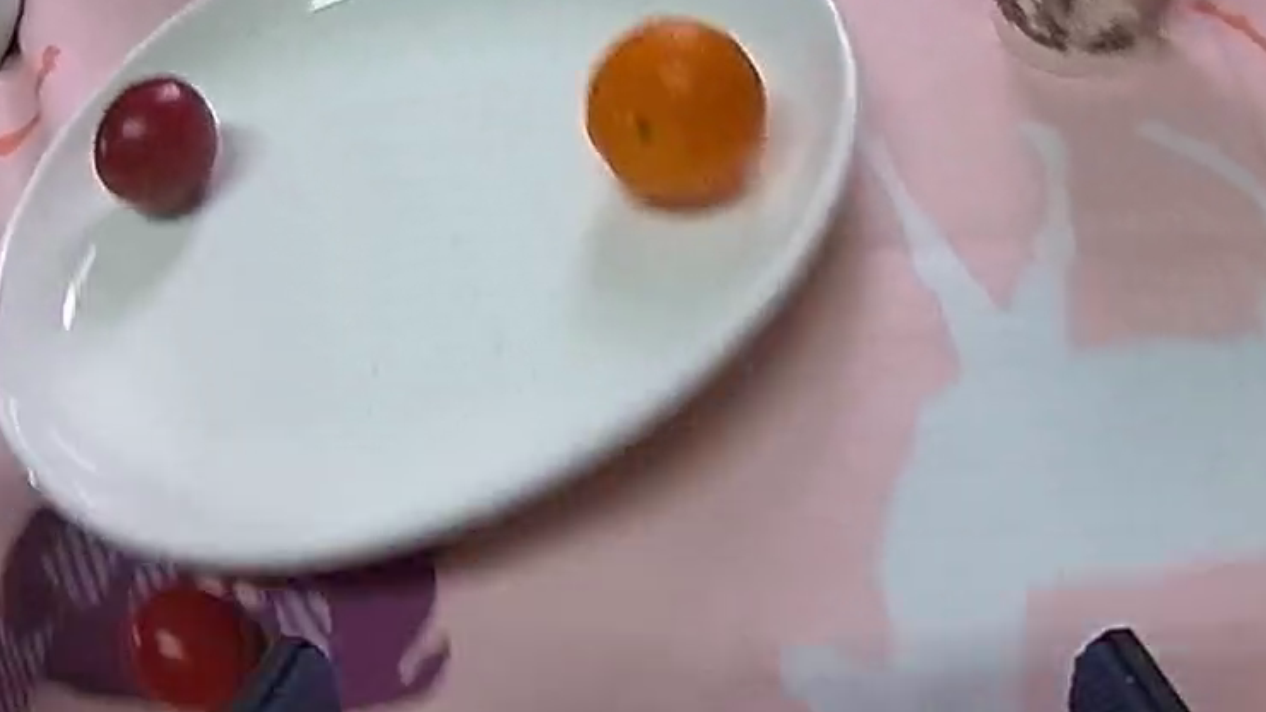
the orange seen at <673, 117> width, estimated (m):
0.045
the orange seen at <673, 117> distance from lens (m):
0.250
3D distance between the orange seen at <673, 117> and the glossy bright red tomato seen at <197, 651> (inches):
6.5
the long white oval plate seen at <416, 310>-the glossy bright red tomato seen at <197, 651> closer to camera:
glossy bright red tomato
